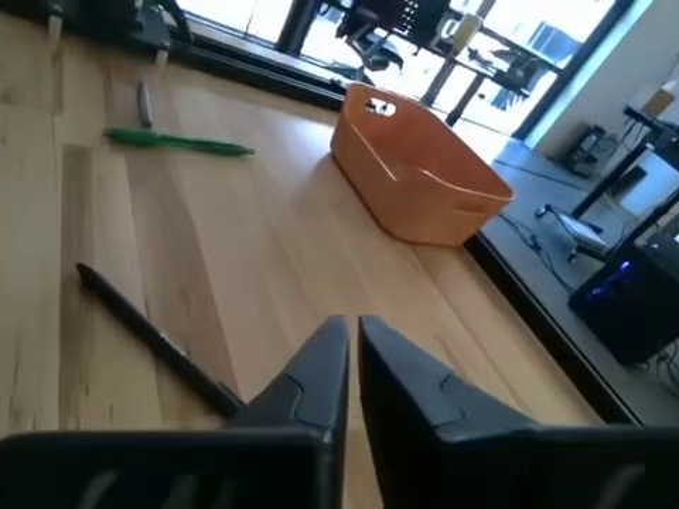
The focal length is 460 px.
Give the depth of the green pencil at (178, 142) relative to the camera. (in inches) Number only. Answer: 15.5
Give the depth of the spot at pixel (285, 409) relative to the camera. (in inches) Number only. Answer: 2.5
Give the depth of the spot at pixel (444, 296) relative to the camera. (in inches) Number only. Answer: 16.8
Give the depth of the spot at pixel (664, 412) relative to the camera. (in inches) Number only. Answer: 88.1
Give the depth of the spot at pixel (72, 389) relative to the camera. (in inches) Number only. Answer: 8.0
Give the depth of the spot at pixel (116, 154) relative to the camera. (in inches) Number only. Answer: 13.7
